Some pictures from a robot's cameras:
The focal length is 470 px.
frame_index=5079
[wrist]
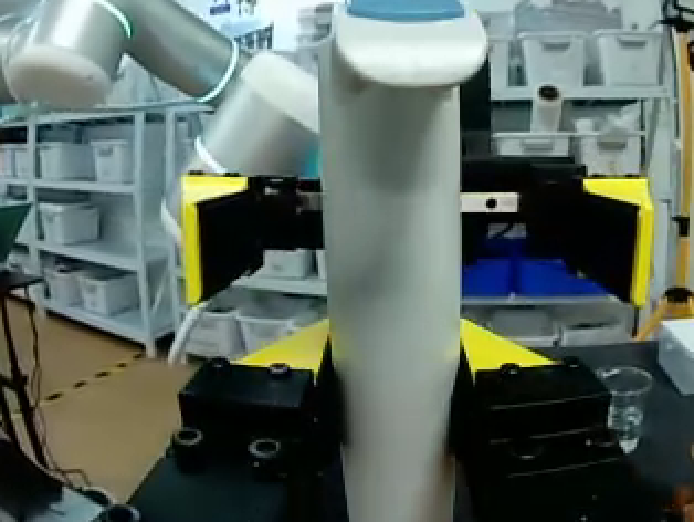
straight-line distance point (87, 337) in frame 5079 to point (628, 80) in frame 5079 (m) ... 3.27
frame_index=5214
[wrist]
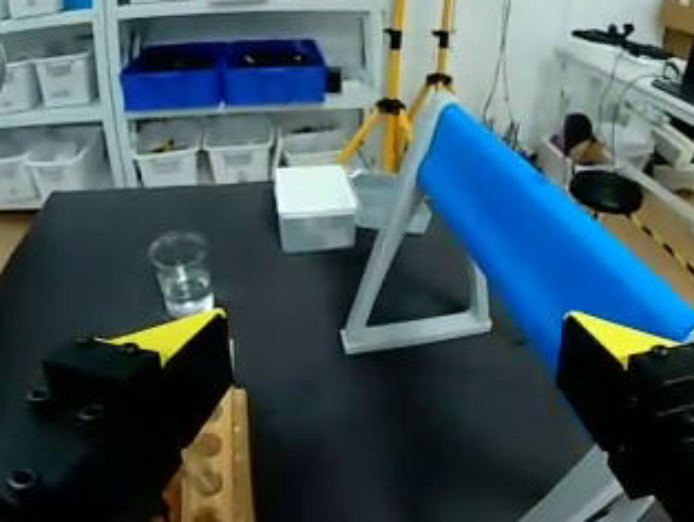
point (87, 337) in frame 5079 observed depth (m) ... 2.66
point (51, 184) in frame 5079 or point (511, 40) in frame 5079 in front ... point (511, 40) in frame 5079
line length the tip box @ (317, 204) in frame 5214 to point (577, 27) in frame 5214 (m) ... 2.60
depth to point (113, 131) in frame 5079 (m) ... 2.87
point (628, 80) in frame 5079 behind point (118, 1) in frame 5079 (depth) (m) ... 1.11
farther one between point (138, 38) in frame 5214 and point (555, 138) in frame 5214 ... point (555, 138) in frame 5214
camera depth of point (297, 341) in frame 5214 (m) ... 0.50
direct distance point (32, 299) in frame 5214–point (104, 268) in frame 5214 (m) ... 0.12
